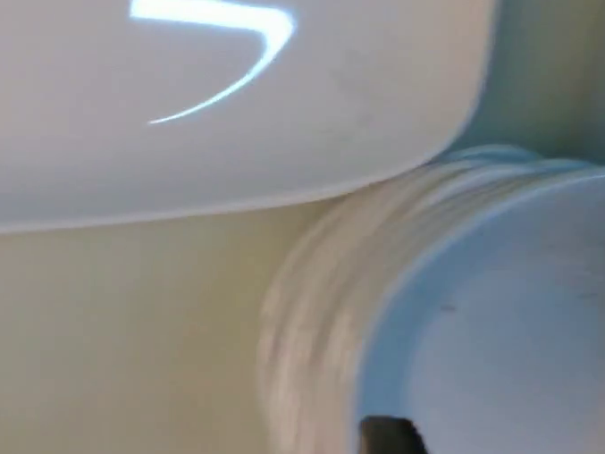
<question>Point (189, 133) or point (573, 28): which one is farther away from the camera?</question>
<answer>Point (573, 28)</answer>
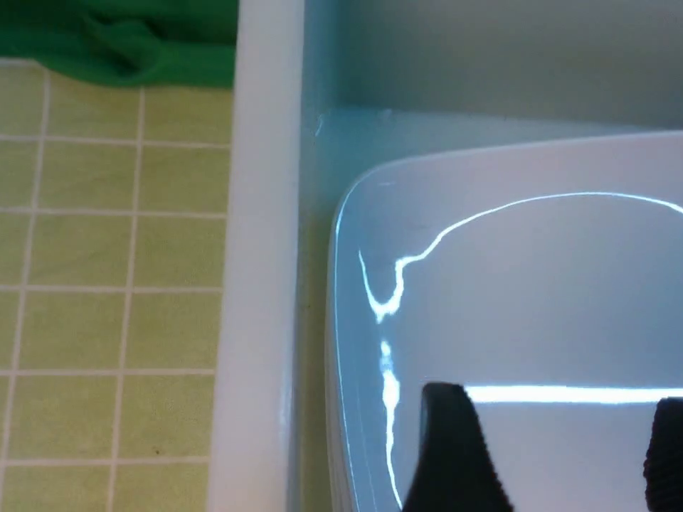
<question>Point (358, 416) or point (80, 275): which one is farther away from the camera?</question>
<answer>Point (80, 275)</answer>
